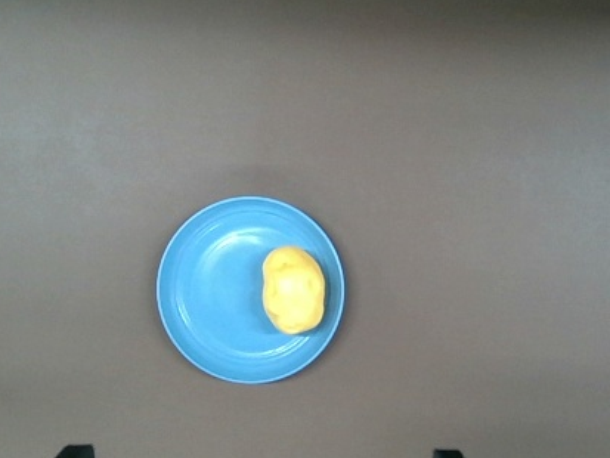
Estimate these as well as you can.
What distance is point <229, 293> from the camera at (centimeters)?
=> 61.9 cm
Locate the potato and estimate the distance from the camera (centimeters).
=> <293, 288>, 53.0 cm
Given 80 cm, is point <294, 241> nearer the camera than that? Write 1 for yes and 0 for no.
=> 1
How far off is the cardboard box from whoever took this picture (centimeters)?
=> I don't see a cardboard box.
